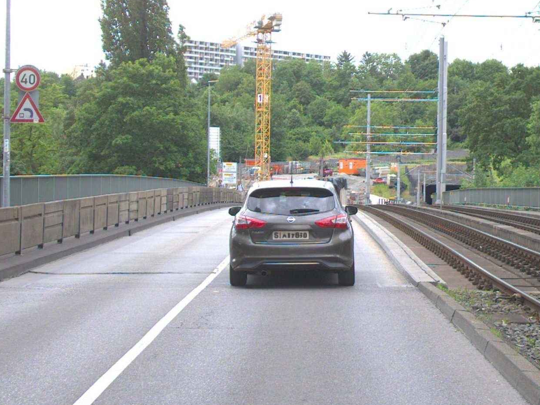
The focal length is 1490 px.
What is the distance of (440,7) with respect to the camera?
3559 cm

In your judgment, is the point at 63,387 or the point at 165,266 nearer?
the point at 63,387

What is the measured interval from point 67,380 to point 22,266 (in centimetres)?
1128

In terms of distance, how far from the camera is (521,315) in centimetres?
1719

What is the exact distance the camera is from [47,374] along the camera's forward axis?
1181 cm

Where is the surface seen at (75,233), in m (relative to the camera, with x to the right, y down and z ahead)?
(-3.84, 0.62, 29.51)

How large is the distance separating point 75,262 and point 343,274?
6.68m

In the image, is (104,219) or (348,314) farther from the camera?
(104,219)

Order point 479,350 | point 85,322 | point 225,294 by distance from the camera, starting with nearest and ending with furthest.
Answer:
1. point 479,350
2. point 85,322
3. point 225,294

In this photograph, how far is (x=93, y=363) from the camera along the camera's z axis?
12487mm

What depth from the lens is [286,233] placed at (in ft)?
65.4

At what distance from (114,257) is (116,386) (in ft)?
53.5

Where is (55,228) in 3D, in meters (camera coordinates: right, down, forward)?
(-3.90, 0.48, 27.21)

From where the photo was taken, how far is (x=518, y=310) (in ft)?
57.8

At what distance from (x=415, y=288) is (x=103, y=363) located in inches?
347

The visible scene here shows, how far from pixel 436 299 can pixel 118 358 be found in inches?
273

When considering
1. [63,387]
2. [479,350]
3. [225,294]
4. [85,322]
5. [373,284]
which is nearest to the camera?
[63,387]

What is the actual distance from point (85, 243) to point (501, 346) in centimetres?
1708

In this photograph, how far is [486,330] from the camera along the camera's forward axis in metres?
14.0

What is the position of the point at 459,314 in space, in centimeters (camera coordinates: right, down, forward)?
(208, 123, 1634)

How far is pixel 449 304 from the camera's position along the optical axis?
17.5 meters

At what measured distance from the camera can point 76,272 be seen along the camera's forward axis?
78.4ft

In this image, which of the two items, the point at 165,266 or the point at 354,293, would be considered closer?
the point at 354,293
